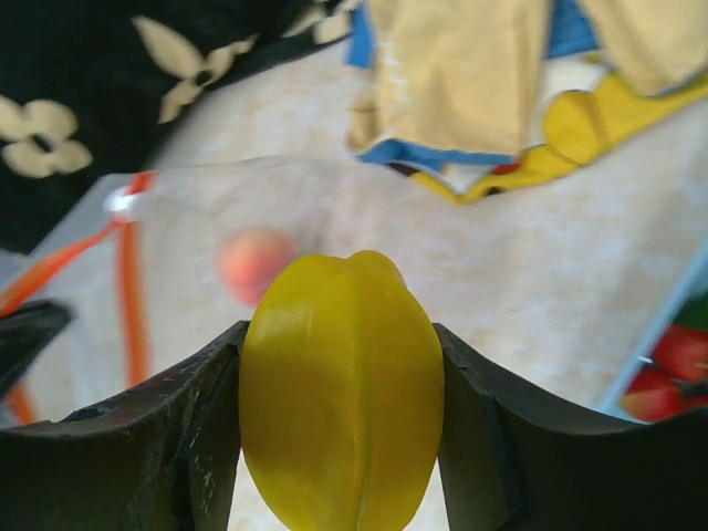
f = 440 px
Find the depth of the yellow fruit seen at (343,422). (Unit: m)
Approximately 0.098 m.
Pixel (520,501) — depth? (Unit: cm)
Approximately 7.0 cm.
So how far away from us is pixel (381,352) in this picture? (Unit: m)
Approximately 0.103 m.
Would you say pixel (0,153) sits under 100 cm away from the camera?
Yes.
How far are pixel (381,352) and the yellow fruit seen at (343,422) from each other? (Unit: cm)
Approximately 1.8 cm.
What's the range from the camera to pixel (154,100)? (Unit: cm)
Approximately 48.4 cm.
